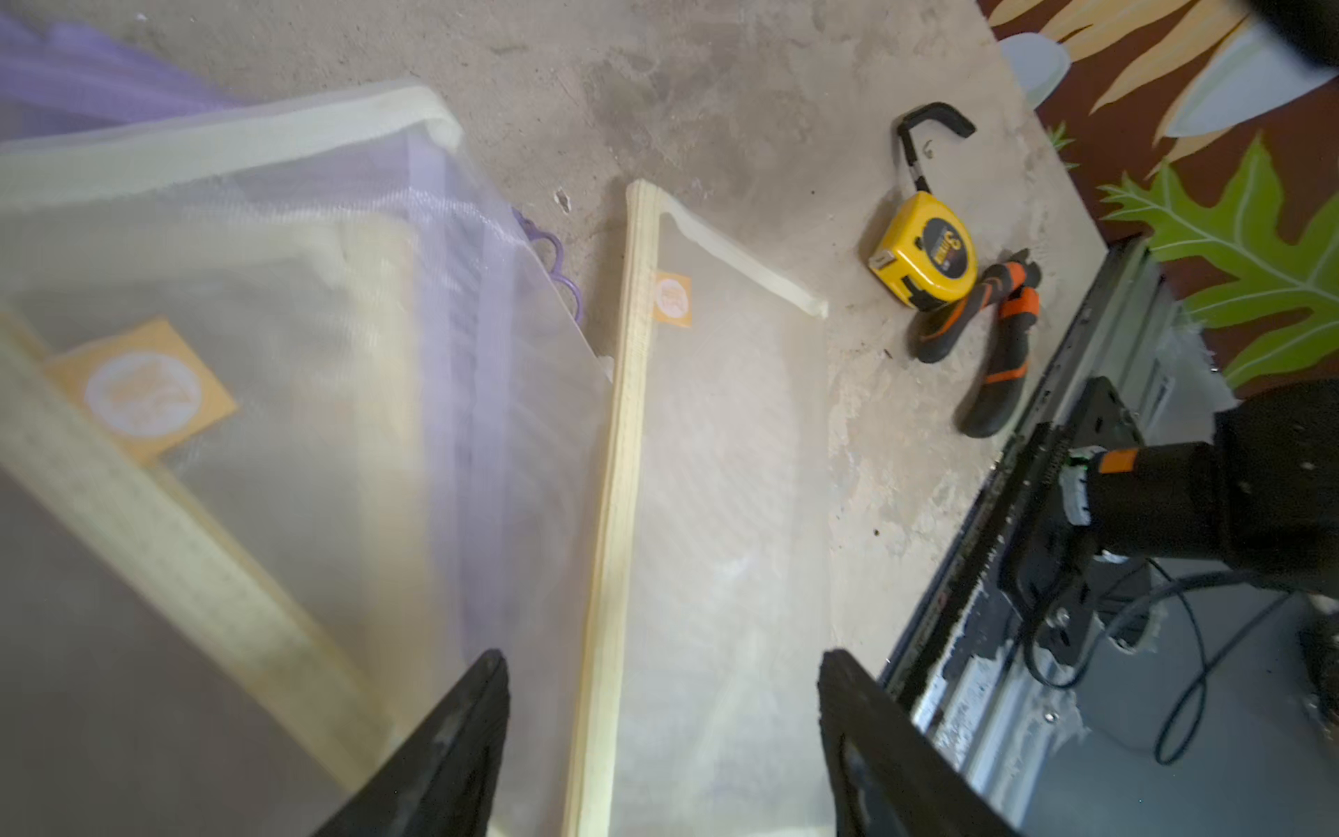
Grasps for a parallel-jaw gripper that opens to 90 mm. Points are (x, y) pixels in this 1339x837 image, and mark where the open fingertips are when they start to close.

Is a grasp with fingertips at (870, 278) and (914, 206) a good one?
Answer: Yes

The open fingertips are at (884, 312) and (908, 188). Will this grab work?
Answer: Yes

